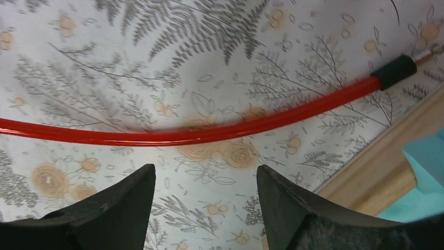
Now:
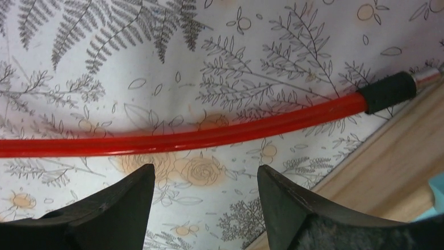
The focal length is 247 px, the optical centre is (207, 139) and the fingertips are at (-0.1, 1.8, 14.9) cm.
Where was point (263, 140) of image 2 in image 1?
[291, 132]
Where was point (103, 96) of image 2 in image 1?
[178, 85]
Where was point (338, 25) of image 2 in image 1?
[351, 53]
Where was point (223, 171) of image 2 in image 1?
[256, 156]
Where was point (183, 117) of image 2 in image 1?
[233, 107]
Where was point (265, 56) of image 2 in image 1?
[299, 68]
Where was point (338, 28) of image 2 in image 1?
[351, 54]
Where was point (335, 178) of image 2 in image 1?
[345, 171]
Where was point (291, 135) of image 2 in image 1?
[313, 130]
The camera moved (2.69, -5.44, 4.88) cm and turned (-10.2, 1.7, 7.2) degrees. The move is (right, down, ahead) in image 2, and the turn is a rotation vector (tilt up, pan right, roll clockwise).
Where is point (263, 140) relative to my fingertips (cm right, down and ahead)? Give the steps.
Same point in image 1: (291, 132)
Lens distortion: small
Without the rotation = (291, 132) rotated by (10.2, -1.7, -7.2) degrees = (281, 77)
Parallax in y = 77 - 140 = -63 px
Pixels from centre = 77 - 139 = -62 px
Depth = (focal length * move down - pixels from centre * move ahead) / parallax = (247 * (-5.44) - (-62) * 4.88) / (-63) = (-1343.68 - (-302.56)) / (-63) = -1041.12 / (-63) = 16.5 cm
Right of the camera = (x - centre x) * depth / focal length = (263 - 207) * 16.5 / 247 = 3.7 cm
Down from the camera = (y - centre y) * depth / focal length = (140 - 139) * 16.5 / 247 = 0.1 cm
Offset = (right, down, depth) - fingertips = (3.7, 0.1, 16.5) - (-0.1, 1.8, 14.9) = (3.8, -1.7, 1.6) cm
Would the fingertips close on that exact spot? no
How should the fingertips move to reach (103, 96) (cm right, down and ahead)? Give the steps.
Same point in image 1: (178, 85)
Lens distortion: small
Without the rotation = (178, 85) rotated by (10.2, -1.7, -7.2) degrees = (159, 41)
Parallax in x = 159 - 103 = 56 px
Pixels from centre = 159 - 207 = -48 px
Depth = (focal length * move right - pixels from centre * move ahead) / parallax = (247 * 2.69 - (-48) * 4.88) / 56 = (664.43 - (-234.24)) / 56 = 898.67 / 56 = 16.0 cm
Right of the camera = (x - centre x) * depth / focal length = (103 - 207) * 16.0 / 247 = -6.7 cm
Down from the camera = (y - centre y) * depth / focal length = (96 - 139) * 16.0 / 247 = -2.8 cm
Offset = (right, down, depth) - fingertips = (-6.7, -2.8, 16.0) - (-0.1, 1.8, 14.9) = (-6.6, -4.6, 1.1) cm
Would the fingertips close on that exact spot? no
